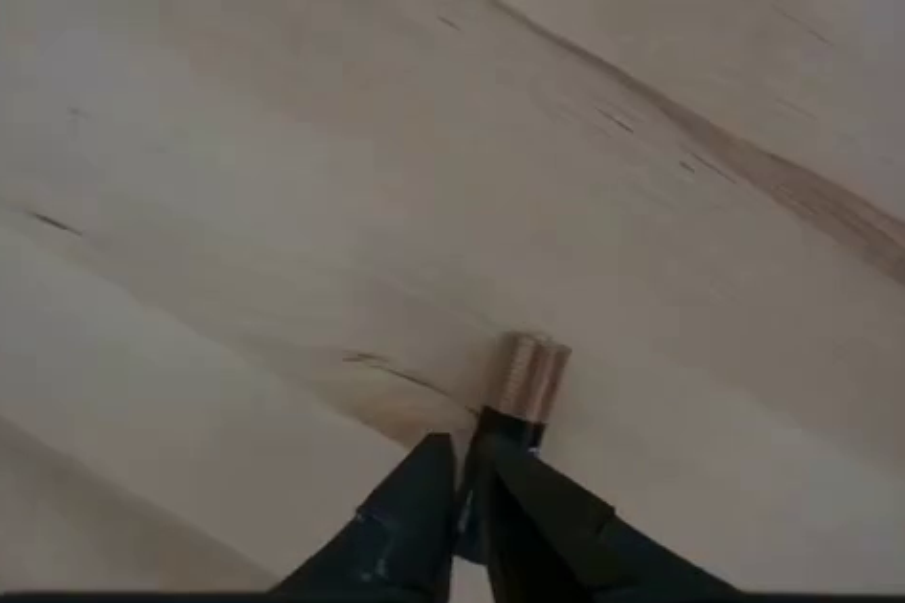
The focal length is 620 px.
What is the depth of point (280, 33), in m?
0.131
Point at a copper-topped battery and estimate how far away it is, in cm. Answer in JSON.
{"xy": [529, 370], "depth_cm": 13.0}
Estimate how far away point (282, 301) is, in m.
0.137
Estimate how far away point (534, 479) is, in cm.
8.2
